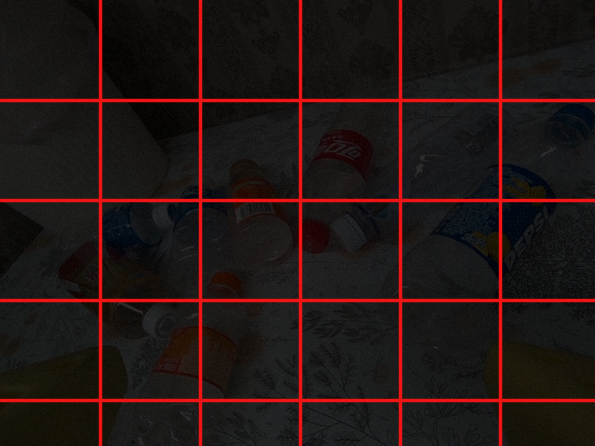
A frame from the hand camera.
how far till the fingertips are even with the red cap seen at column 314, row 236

Approximately 21.5 centimeters

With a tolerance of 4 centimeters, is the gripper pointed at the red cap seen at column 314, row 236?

No

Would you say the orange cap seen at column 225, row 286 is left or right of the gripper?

Left

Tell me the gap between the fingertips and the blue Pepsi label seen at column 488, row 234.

Approximately 18.6 centimeters

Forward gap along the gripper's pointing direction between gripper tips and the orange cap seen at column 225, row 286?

Approximately 21.5 centimeters

